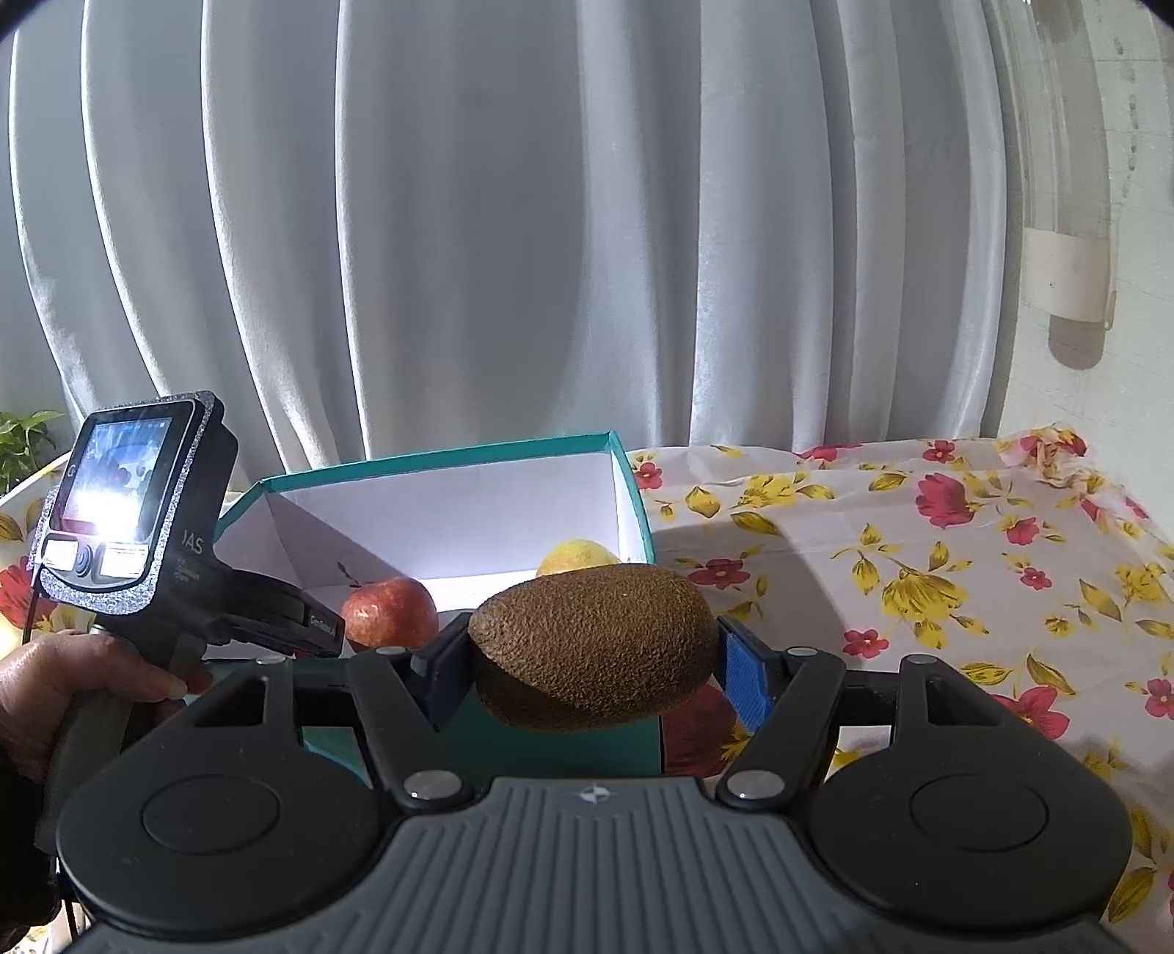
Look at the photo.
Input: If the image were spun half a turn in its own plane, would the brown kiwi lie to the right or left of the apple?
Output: left
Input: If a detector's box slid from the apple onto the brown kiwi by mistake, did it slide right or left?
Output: right
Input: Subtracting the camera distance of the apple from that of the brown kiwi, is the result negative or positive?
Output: negative
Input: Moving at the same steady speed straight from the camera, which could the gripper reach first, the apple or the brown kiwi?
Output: the brown kiwi
